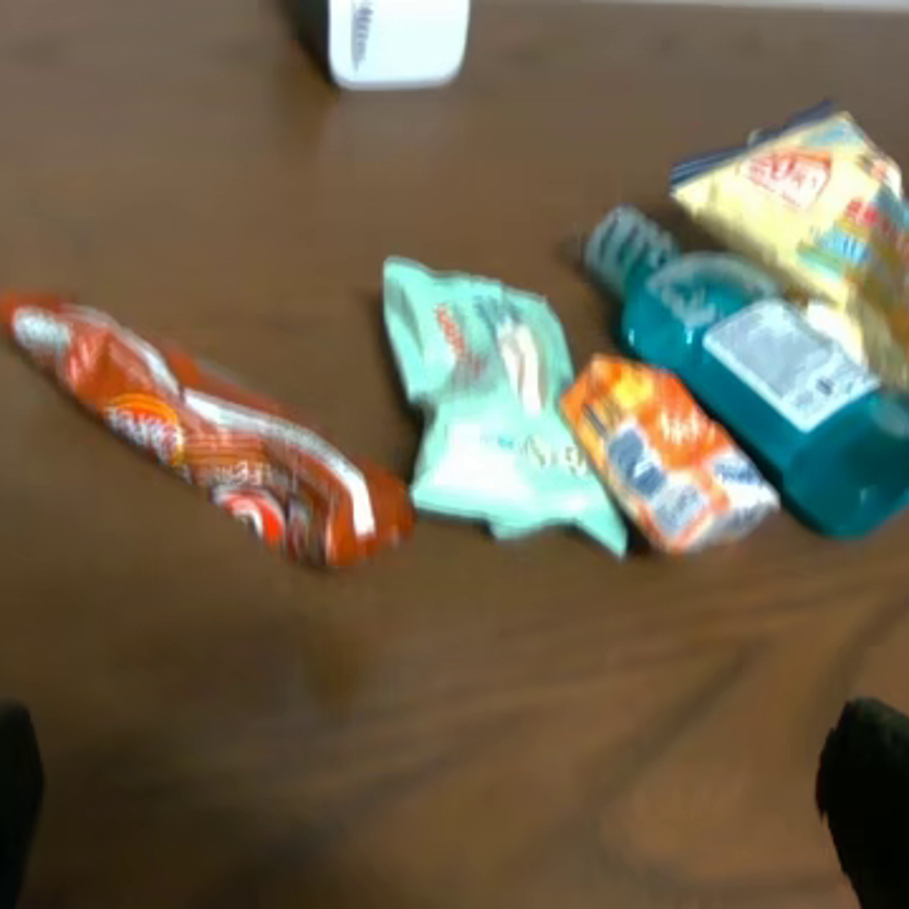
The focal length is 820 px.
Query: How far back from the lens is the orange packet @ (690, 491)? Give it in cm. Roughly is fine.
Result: 28 cm
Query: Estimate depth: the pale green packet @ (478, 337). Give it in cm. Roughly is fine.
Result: 31 cm
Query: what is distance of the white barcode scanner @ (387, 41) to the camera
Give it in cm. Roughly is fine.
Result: 46 cm
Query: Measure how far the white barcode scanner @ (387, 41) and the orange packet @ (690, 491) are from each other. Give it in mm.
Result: 325 mm
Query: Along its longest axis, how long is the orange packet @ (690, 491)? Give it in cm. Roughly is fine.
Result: 8 cm
